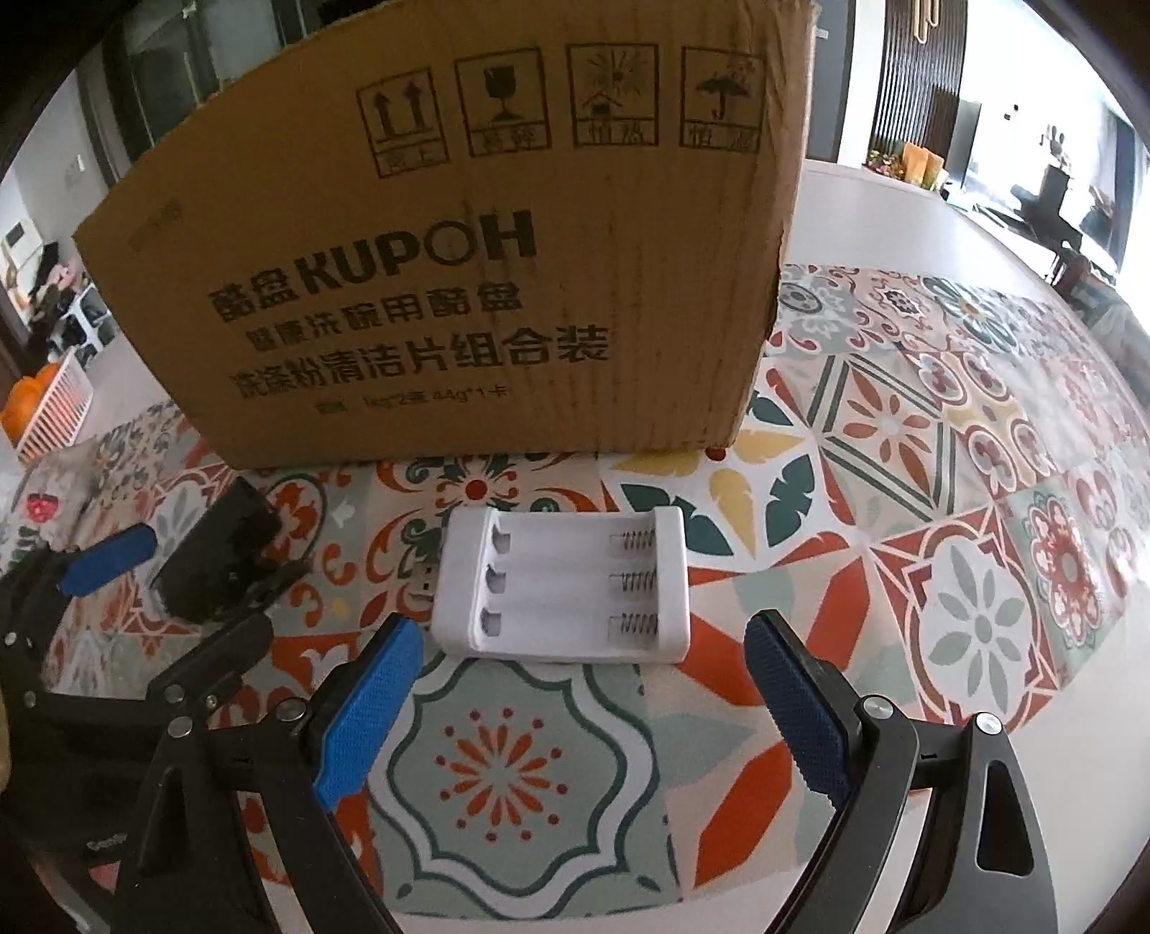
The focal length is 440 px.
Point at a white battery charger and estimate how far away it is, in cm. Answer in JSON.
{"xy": [568, 586], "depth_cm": 13.3}
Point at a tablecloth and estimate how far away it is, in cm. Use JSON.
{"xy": [935, 504], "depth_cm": 14.5}
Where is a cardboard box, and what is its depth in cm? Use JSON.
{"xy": [468, 288], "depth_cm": 10.0}
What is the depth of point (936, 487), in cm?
14.9
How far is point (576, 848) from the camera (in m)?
0.097
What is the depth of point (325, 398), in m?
0.133
